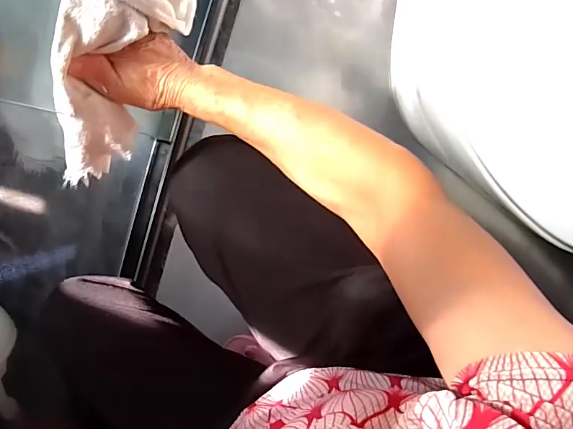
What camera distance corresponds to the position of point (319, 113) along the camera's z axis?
0.334 m

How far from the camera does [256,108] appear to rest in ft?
1.132

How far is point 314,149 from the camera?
1.074ft

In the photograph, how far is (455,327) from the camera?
20.7 centimetres

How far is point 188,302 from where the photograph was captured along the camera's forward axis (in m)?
0.725

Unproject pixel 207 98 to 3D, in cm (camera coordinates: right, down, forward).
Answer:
(-6.2, -9.7, 35.7)

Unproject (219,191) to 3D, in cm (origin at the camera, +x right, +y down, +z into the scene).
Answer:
(-6.2, -2.2, 41.4)

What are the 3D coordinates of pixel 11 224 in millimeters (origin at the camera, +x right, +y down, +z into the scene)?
(-504, 7, 711)

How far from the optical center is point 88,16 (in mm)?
306

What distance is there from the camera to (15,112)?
358 millimetres

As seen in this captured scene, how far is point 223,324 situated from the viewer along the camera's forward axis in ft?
2.421

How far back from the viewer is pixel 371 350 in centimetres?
38.5
